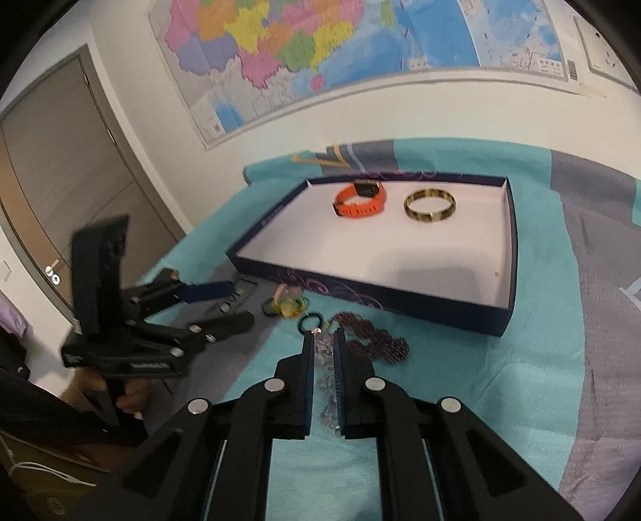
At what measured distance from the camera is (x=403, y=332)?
0.167m

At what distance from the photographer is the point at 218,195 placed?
2.821 ft

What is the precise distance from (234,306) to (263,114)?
1.478 ft

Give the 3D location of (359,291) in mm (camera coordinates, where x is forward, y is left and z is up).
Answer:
(184, -28, -10)

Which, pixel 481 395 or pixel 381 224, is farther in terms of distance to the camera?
pixel 381 224

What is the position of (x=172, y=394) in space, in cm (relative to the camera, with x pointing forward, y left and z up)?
(19.5, 15.1, -11.9)

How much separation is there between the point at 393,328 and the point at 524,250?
0.145 meters

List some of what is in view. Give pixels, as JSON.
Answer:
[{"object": "door", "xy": [60, 180]}, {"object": "clear crystal bracelet", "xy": [323, 349]}]

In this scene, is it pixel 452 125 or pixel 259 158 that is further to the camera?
pixel 259 158

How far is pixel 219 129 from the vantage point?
57.0 cm

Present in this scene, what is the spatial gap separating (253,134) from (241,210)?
0.737ft

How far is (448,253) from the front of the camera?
0.200m

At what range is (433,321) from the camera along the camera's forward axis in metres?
0.160

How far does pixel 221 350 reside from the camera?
21.7 centimetres

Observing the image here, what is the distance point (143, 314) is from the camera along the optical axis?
0.181 metres

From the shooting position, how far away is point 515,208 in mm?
201

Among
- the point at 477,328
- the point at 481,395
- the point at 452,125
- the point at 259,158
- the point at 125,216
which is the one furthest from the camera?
the point at 259,158

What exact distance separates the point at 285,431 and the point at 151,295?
0.651 feet
